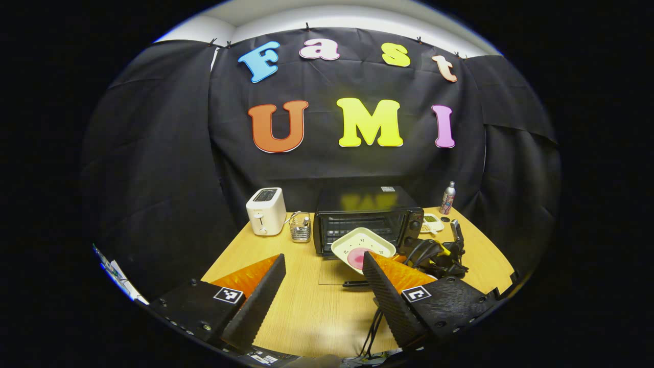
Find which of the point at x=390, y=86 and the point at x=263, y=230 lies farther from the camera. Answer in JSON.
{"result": "point at x=390, y=86"}

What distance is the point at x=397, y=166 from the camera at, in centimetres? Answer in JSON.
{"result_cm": 78.8}

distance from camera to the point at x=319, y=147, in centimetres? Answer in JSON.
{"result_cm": 77.5}

